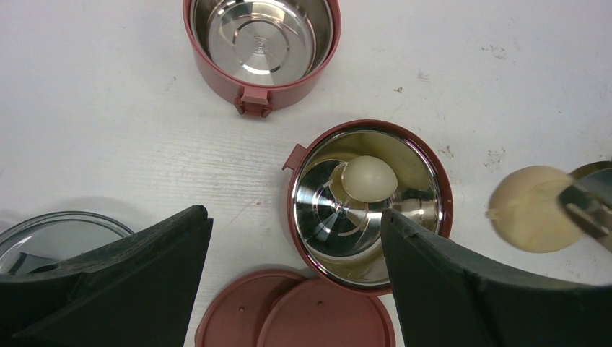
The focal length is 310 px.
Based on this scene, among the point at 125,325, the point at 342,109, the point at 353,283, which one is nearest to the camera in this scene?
the point at 125,325

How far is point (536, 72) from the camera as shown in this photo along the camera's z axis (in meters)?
0.42

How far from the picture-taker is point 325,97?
0.36 meters

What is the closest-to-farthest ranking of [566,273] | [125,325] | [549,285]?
[549,285]
[125,325]
[566,273]

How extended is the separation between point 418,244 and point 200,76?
1.005 ft

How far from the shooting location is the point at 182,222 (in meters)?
0.12

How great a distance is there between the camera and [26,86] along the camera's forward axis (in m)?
0.30

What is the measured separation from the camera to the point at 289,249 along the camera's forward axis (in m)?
0.33

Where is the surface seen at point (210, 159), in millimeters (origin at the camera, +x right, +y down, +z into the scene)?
(-98, -19, 327)

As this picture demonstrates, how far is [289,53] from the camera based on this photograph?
0.35 m

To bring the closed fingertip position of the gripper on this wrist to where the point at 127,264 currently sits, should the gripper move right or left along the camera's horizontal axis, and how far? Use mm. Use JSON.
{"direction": "left", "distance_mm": 41}

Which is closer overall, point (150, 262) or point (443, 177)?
point (150, 262)

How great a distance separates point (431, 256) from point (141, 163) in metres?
0.30

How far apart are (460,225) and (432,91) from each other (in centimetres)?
16.8

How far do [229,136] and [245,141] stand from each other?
0.057 feet

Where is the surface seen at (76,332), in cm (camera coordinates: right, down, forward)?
(-4.7, 3.2, 6.4)

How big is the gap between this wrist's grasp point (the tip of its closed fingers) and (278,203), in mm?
189

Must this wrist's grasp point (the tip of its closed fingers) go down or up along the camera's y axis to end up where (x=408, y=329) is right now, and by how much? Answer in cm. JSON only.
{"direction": "down", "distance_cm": 3.6}

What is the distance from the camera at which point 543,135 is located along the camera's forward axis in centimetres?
41.3

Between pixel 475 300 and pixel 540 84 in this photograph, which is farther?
pixel 540 84

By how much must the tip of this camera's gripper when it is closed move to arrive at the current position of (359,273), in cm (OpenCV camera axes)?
(5.7, 7.3, 14.3)

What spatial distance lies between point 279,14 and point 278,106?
108 mm

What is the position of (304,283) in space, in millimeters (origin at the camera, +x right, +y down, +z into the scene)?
(0, 109, 320)

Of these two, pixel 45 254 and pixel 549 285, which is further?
pixel 45 254

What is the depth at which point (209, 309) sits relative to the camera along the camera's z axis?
30.1 cm

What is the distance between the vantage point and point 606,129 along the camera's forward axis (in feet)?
1.42

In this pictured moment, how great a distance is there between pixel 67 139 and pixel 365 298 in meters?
0.34
